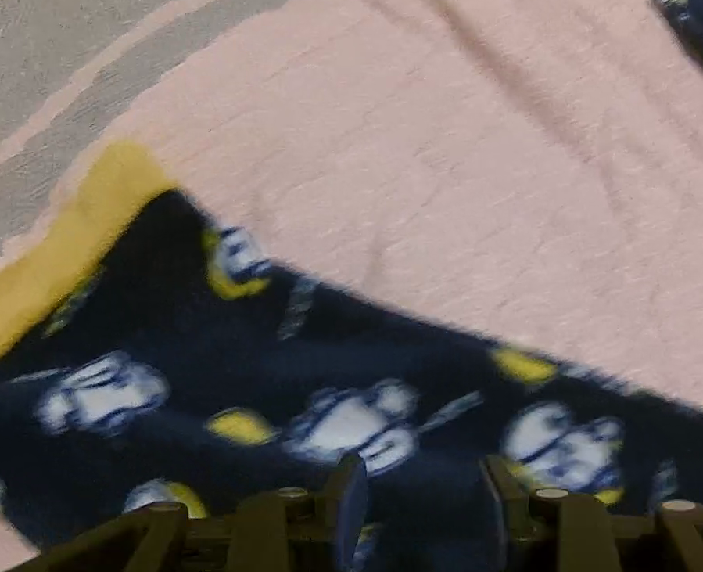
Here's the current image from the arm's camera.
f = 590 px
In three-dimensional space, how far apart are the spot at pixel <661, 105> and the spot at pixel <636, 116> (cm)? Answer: 2.7 centimetres.
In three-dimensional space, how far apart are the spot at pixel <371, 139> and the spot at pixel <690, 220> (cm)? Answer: 20.4 centimetres.
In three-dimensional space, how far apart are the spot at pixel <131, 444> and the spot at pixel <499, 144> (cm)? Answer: 26.6 centimetres.
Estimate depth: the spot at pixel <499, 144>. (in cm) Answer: 34.3 centimetres.
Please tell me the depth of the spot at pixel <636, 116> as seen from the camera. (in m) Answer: 0.350 metres.
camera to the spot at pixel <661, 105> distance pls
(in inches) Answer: 14.0 inches.
